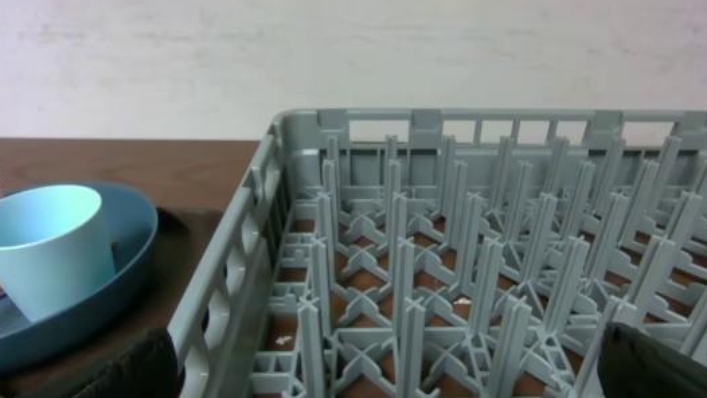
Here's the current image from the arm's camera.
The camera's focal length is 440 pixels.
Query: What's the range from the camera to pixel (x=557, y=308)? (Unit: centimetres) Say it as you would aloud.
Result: twenty-eight centimetres
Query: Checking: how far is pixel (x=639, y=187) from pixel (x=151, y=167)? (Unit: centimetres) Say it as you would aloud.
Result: fifty-four centimetres
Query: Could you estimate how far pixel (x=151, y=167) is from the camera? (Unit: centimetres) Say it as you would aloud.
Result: fifty-six centimetres
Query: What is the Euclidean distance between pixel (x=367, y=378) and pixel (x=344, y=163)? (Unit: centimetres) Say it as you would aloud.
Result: twenty-three centimetres
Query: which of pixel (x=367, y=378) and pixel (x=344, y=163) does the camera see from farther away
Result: pixel (x=344, y=163)
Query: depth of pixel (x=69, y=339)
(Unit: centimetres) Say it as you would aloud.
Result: twenty-nine centimetres
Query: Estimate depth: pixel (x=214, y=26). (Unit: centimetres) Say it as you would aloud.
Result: fifty-five centimetres
